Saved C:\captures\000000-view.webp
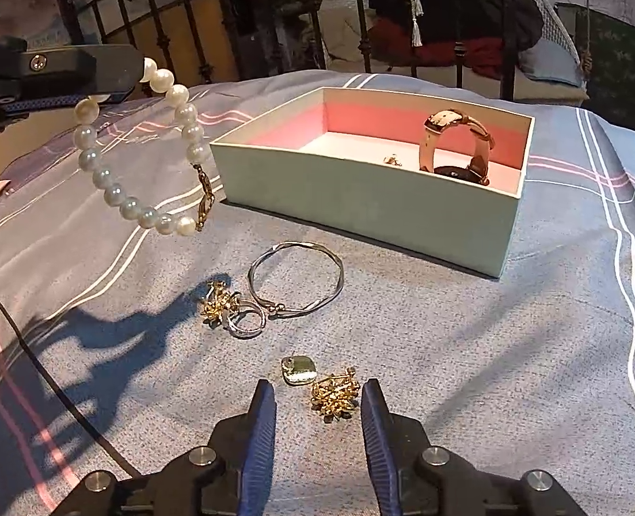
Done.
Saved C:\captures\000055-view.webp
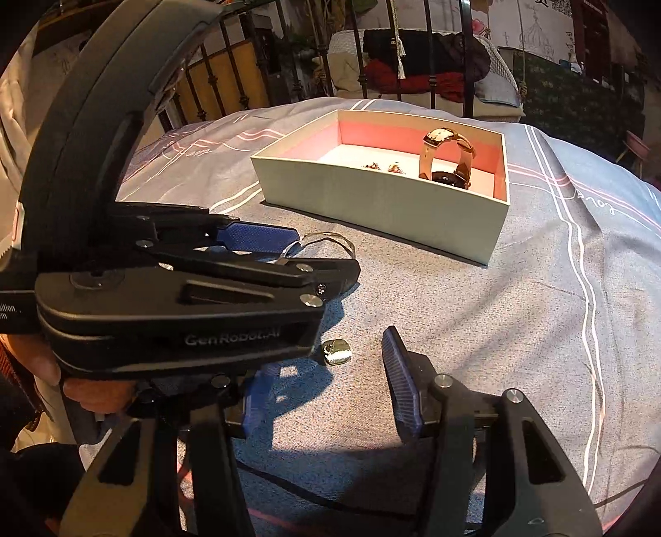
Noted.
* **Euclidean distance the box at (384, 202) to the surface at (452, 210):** 45 mm.
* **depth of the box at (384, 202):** 157 mm.
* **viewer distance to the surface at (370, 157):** 265 mm.
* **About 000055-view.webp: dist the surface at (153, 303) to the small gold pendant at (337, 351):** 88 mm.
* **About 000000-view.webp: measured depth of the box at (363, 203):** 189 mm.
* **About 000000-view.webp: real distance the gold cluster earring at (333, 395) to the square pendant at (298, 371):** 19 mm.
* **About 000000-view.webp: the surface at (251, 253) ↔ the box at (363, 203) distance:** 69 mm.
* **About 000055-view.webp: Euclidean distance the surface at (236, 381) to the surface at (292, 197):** 162 mm.
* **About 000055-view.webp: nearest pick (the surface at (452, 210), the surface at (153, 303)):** The surface at (153, 303).
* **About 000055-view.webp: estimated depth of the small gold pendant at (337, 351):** 116 mm.
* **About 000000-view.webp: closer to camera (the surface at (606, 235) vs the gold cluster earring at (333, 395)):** The gold cluster earring at (333, 395).
